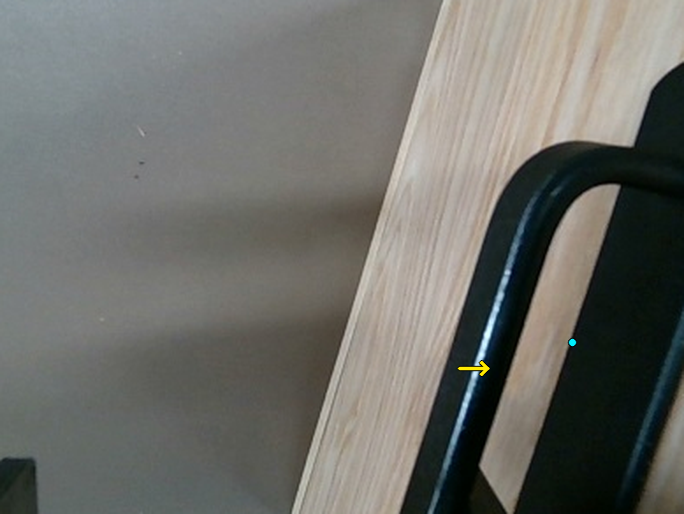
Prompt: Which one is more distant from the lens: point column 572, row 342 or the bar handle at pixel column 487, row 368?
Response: point column 572, row 342

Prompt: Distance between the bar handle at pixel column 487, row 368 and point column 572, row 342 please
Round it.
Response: 5 cm

